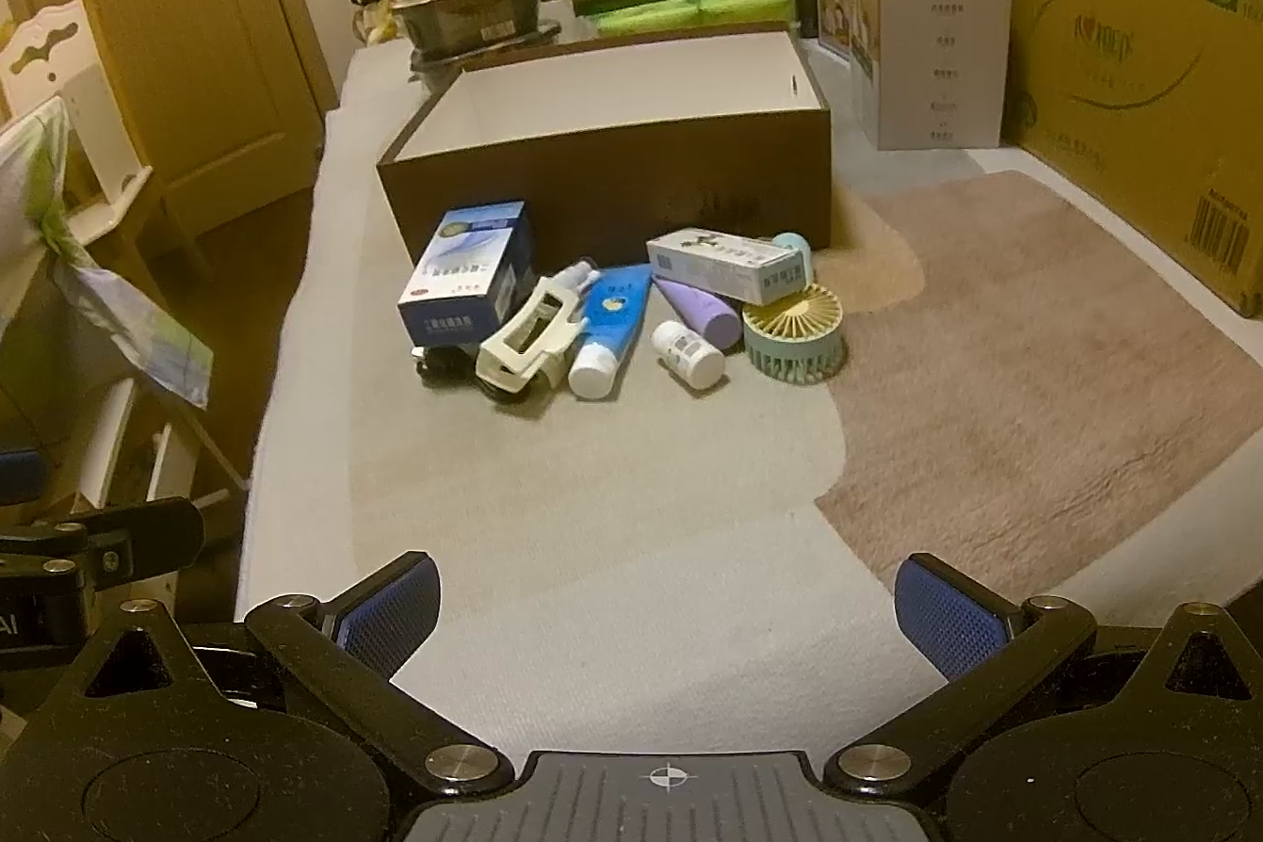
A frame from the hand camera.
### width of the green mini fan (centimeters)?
6.0

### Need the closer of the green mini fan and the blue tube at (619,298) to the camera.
green mini fan

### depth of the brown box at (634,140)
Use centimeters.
47.5

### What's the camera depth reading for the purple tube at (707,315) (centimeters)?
45.0

